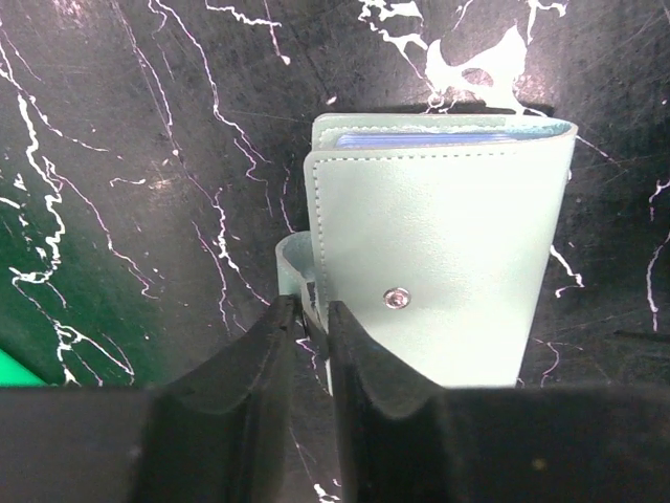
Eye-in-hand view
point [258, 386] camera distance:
8 cm
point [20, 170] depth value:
15 cm
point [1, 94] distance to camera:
14 cm
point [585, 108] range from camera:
14 cm
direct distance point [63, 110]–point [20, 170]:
3 cm
